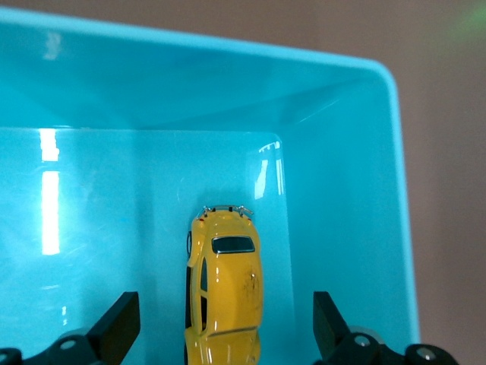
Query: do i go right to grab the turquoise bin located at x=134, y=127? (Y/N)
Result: N
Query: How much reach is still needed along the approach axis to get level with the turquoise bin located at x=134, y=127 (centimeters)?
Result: 2.5
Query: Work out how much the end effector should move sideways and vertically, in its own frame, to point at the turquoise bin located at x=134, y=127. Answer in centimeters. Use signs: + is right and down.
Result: (-5.8, -9.6)
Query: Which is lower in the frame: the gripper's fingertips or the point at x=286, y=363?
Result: the point at x=286, y=363
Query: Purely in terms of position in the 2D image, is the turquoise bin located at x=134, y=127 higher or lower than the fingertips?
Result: higher
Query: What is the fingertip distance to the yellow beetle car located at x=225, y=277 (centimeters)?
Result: 1.3
